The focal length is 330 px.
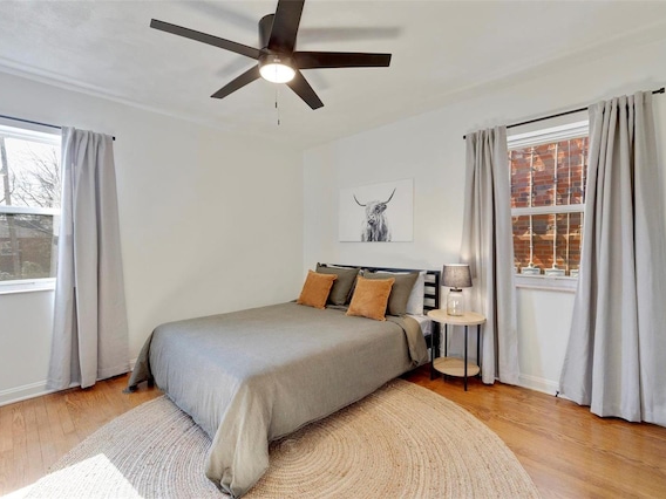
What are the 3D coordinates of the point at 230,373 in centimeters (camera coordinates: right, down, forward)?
(-62, 75, 196)

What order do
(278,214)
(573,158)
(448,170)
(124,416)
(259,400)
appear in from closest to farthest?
1. (259,400)
2. (124,416)
3. (573,158)
4. (448,170)
5. (278,214)

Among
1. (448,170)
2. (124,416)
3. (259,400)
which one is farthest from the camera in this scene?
(448,170)

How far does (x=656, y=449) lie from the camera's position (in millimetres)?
2068

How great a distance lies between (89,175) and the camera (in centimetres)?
279

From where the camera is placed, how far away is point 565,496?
1.69 meters

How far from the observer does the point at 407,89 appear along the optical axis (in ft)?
9.73

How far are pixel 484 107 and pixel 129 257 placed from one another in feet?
12.1

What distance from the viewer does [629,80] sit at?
2.44m

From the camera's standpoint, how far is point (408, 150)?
366 centimetres

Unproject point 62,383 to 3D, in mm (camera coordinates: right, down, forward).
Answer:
(-2278, 1130, 2670)

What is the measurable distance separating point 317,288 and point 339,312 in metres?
0.44

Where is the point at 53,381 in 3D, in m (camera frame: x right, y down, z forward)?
(-2.36, 1.11, 2.67)

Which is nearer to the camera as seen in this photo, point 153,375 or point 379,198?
point 153,375

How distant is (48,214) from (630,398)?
15.6 feet

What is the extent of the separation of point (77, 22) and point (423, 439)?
343 centimetres

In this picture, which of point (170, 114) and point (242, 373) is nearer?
point (242, 373)

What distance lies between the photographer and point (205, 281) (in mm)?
3699

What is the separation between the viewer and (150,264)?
3.27 metres

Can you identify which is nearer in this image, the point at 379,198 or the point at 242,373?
the point at 242,373

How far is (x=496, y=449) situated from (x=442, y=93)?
9.37ft

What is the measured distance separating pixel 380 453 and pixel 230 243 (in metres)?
2.79

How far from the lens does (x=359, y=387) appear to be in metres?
2.50
